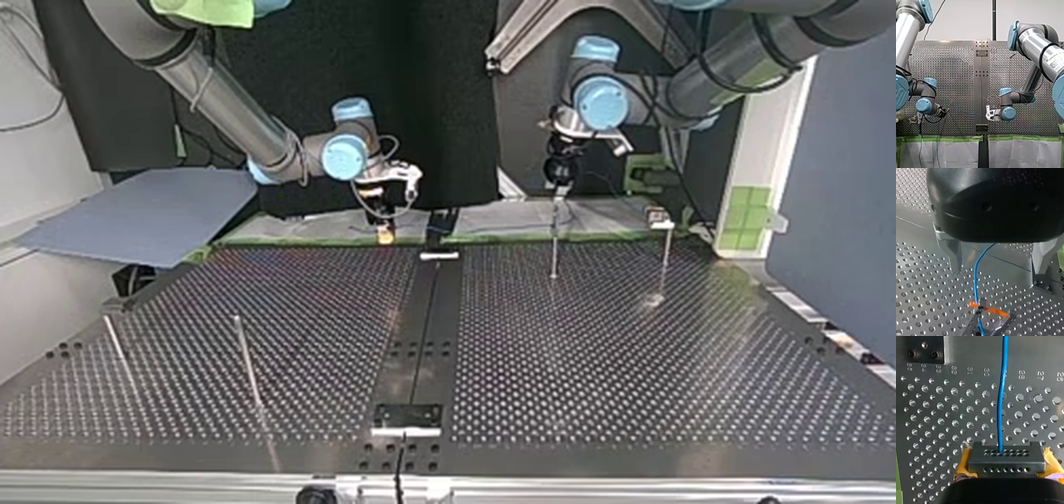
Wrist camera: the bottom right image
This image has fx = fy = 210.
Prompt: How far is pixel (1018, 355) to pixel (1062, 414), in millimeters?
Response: Roughly 78 mm.

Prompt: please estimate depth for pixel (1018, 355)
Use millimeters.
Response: Its depth is about 221 mm.

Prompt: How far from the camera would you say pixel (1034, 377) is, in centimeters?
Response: About 22.1 cm.

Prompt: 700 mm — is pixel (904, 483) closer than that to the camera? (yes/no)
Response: Yes.

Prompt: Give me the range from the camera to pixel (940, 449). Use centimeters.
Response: Looks like 29.0 cm.

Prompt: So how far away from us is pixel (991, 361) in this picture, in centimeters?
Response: Somewhere near 23.3 cm.

